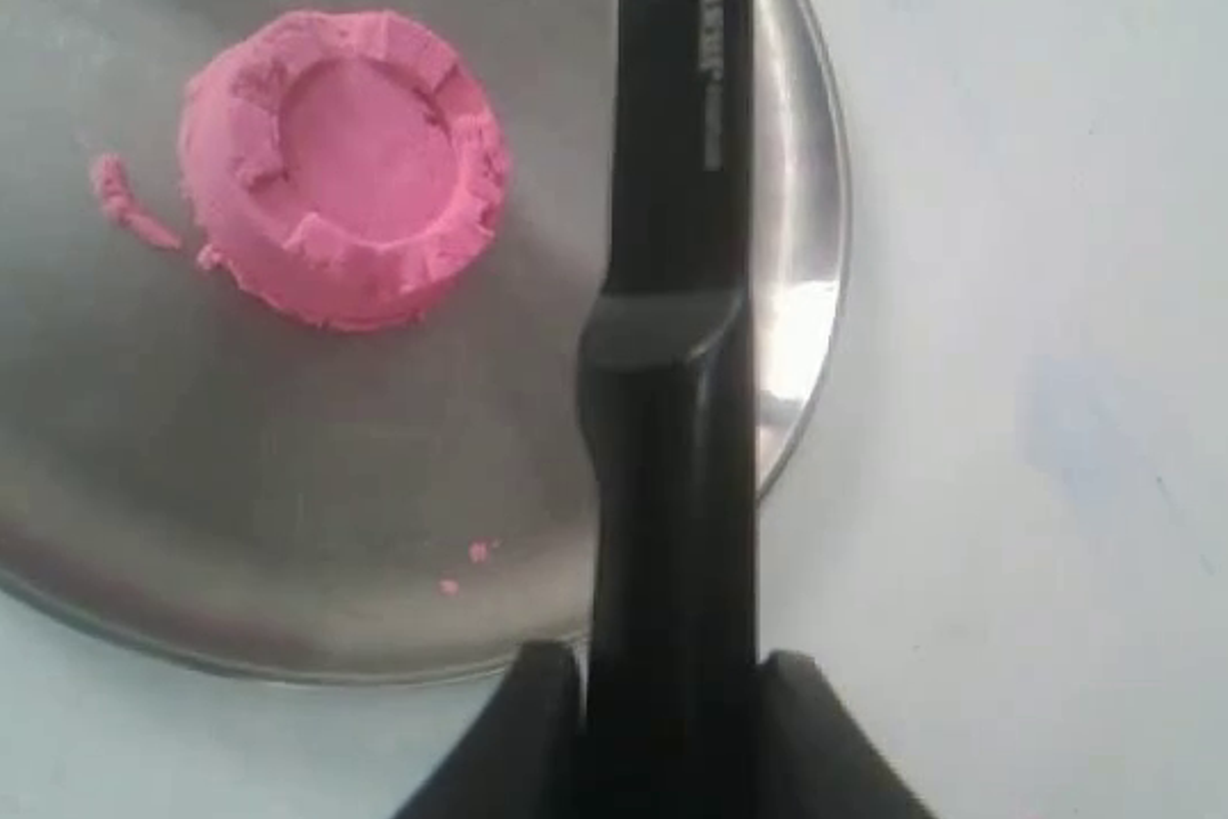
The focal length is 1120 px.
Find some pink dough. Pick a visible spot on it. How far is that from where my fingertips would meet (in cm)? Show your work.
Where the fingertips would meet: pixel (679, 784), depth ≈ 12.0 cm
Pink dough: pixel (106, 172), depth ≈ 26.4 cm
Ahead = object depth - fingertip depth = 26.4 - 12.0 = 14.4 cm
Right of the fingertips ≈ -13.4 cm
Down from the fingertips ≈ -10.5 cm
Total distance = √(ahead² + right² + down²) = √(14.4² + (-13.4)² + (-10.5)²) = 22.3 cm
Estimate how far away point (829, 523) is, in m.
0.344
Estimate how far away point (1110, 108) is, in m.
0.442
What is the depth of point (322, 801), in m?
0.268
